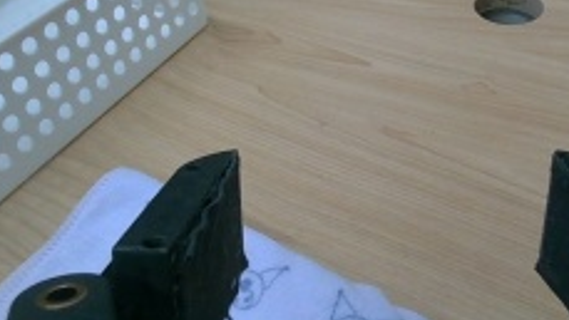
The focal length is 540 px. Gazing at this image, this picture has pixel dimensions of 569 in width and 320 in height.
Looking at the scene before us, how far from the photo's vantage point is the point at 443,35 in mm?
364

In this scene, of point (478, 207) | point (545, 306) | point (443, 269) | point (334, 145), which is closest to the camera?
point (545, 306)

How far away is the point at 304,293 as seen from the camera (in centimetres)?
21.1

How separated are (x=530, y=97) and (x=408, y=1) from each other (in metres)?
0.136

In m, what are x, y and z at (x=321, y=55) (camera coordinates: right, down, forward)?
(0.026, -0.071, 0.368)

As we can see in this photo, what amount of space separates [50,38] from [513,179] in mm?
256

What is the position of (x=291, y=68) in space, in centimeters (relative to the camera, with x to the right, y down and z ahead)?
(0.6, -6.2, 36.3)

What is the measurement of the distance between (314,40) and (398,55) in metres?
0.063

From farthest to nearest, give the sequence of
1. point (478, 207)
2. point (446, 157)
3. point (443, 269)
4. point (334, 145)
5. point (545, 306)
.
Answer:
point (334, 145) > point (446, 157) > point (478, 207) > point (443, 269) > point (545, 306)

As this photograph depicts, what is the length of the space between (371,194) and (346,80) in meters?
0.097

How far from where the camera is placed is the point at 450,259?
24.3 cm

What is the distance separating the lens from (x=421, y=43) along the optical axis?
14.23 inches

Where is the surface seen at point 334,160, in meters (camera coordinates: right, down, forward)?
(0.028, 0.000, 0.299)

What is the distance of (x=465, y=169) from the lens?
278 mm

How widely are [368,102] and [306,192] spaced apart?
0.077 metres

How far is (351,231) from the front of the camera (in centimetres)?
26.4

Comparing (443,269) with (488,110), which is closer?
(443,269)

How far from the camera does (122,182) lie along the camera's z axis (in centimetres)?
26.5

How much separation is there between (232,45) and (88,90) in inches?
4.10

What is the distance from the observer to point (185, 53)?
0.395 m

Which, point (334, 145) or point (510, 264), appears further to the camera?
point (334, 145)

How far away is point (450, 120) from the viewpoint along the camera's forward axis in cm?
30.5

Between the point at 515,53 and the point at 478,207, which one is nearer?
the point at 478,207
